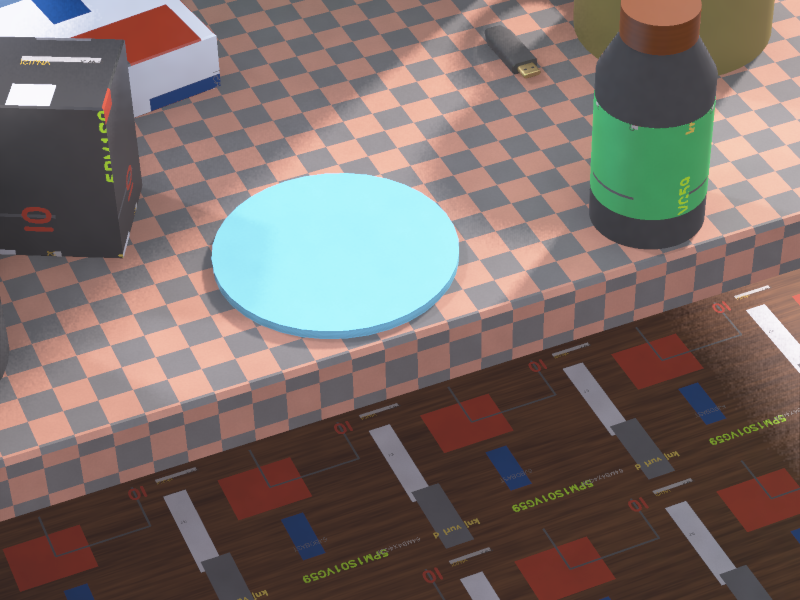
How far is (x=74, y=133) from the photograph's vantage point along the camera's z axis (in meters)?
0.825

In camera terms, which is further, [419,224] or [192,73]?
[192,73]

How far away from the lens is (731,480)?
1.623 m

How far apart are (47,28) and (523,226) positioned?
228 millimetres

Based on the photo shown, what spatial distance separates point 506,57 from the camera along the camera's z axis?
95.5 cm

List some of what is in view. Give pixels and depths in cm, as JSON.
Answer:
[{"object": "plug", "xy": [512, 51], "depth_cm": 95.7}, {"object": "coaster", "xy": [335, 256], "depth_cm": 85.7}]

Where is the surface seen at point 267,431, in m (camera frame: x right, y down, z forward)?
(-0.050, 0.050, 0.825)

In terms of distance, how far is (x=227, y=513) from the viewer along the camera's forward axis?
160.8 centimetres

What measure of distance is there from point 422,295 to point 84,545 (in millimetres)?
806

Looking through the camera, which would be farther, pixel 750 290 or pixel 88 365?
pixel 750 290

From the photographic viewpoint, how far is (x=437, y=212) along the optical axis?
87.6 centimetres

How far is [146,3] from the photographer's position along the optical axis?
952mm

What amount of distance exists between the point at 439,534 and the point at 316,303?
773mm

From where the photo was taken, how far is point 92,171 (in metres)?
0.836

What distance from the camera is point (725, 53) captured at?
94.4 centimetres

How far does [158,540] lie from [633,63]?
0.857m

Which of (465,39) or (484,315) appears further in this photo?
(465,39)

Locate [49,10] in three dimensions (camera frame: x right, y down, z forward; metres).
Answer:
(-0.152, -0.126, 0.949)
